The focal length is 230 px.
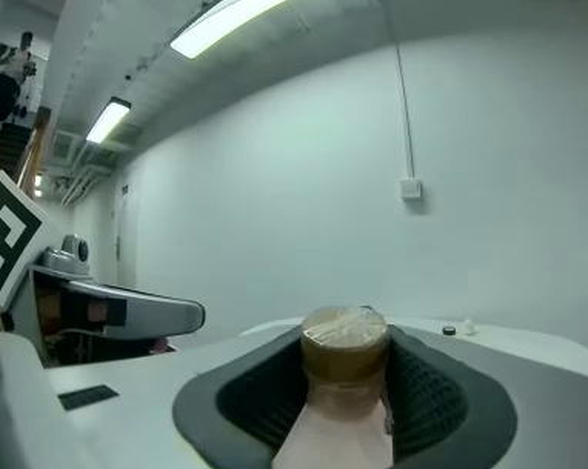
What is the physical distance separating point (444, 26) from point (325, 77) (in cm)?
75.7

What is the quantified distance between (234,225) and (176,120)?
5.340ft

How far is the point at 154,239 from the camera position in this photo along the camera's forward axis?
8.106 ft

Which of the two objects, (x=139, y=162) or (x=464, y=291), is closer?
(x=464, y=291)

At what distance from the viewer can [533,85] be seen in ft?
1.896

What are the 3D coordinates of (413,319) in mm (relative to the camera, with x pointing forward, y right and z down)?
(924, 519, 392)

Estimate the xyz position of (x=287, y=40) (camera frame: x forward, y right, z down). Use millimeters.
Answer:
(1452, -118, -1454)

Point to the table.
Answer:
(530, 345)

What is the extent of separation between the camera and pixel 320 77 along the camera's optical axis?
1.257 metres

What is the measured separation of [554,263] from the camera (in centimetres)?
57.7

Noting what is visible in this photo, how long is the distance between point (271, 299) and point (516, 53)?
1928 mm

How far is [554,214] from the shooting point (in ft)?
1.891

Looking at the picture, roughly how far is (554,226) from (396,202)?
0.718 metres

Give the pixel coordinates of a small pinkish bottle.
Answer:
(333, 443)

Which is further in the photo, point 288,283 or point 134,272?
point 134,272

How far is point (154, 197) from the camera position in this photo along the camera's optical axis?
99.01 inches

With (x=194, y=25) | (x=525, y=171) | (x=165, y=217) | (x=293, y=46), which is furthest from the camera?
(x=165, y=217)

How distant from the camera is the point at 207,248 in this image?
1.847 metres

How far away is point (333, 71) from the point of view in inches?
47.48
